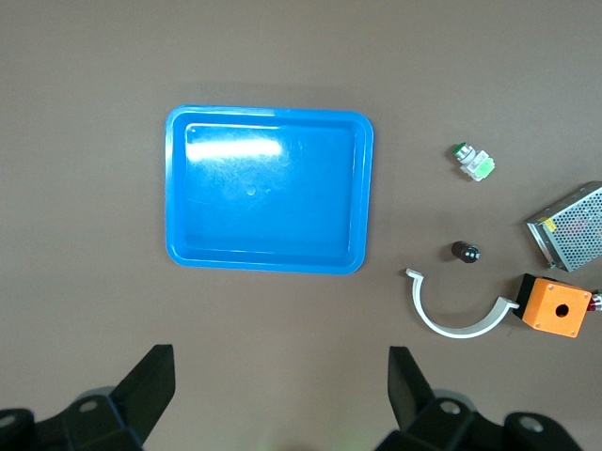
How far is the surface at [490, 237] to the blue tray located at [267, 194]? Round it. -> About 39 centimetres, straight-line.
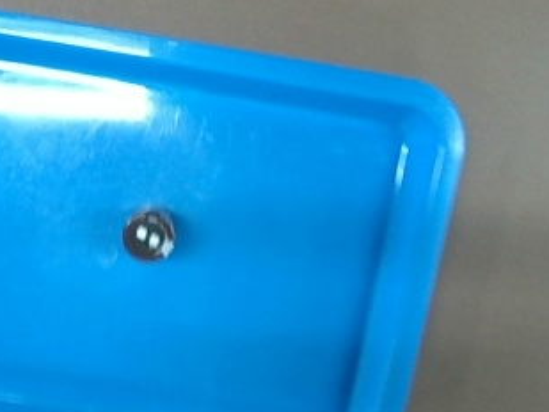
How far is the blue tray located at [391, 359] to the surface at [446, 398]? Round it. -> About 6 centimetres, straight-line.
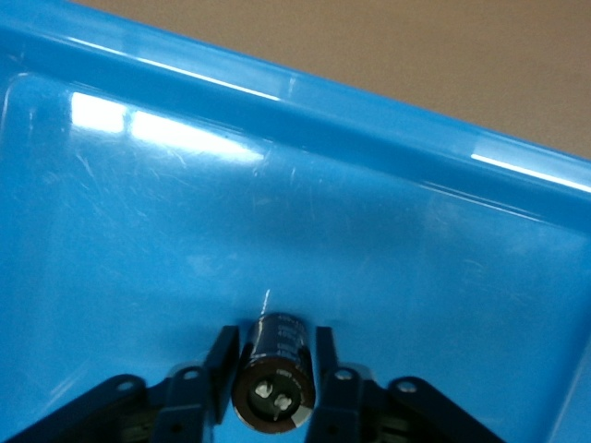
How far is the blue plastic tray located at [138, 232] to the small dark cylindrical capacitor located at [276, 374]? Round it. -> About 9 centimetres, straight-line.
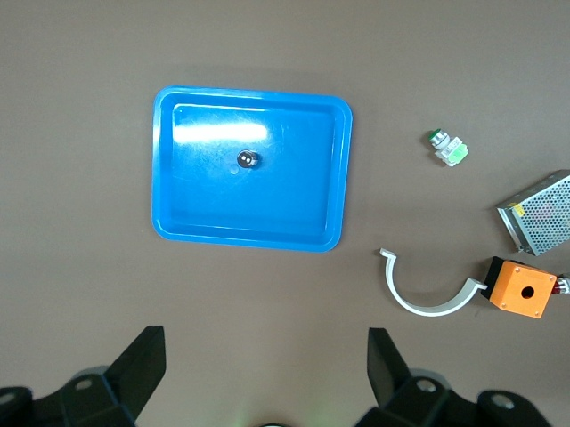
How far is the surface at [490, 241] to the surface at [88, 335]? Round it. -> About 79 centimetres, straight-line.
